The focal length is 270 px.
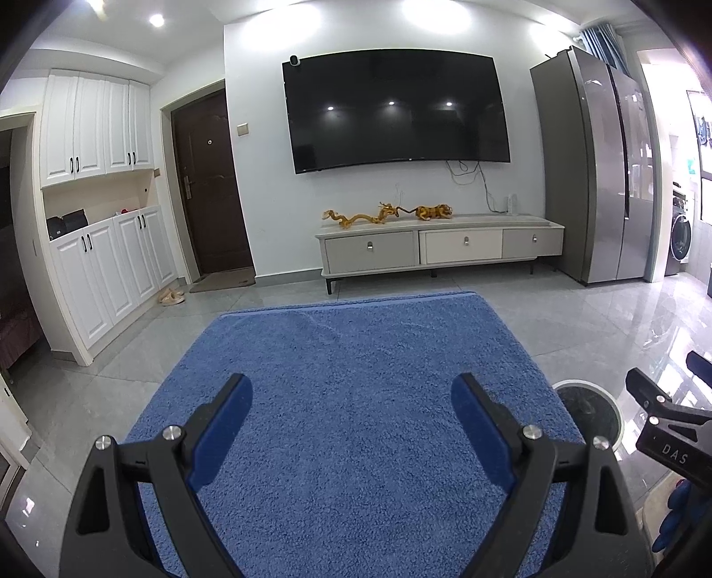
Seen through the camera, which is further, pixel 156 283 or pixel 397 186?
pixel 156 283

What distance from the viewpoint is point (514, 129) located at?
4.903 feet

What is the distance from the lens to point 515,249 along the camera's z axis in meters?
1.620

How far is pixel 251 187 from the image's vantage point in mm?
1774

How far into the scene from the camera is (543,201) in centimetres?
170.7

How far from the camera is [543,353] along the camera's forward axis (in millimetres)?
962

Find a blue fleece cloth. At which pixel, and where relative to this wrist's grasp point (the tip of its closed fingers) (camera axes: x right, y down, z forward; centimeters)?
(356,369), offset (0.5, 6.4, 24.7)

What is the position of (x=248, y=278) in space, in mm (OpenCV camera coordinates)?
(-930, -186, 2323)

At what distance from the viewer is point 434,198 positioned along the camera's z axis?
5.780 feet

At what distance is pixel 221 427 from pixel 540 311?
62.88 inches

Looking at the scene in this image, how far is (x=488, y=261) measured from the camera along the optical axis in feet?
5.483

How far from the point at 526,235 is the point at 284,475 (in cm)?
194.7

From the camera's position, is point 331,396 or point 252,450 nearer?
point 252,450

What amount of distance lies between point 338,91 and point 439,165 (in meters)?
0.860

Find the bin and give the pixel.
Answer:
(592, 400)

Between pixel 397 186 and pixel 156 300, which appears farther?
pixel 156 300

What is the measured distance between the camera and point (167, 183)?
209.9 cm

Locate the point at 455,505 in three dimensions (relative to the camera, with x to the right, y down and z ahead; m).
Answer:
(0.092, 0.185, 0.180)

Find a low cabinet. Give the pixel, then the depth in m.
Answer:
(440, 249), 1.653 m

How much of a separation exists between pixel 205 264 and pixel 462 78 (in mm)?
2975

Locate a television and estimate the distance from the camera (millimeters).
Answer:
(396, 111), 1466 millimeters
